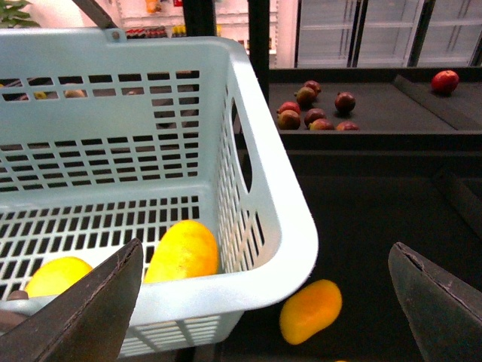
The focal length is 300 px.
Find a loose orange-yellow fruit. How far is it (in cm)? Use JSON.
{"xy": [310, 311], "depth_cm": 39.3}
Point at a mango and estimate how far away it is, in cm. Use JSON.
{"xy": [184, 251], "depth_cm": 25.6}
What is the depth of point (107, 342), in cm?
7.9
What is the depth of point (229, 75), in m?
0.280
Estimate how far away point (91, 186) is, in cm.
38.6
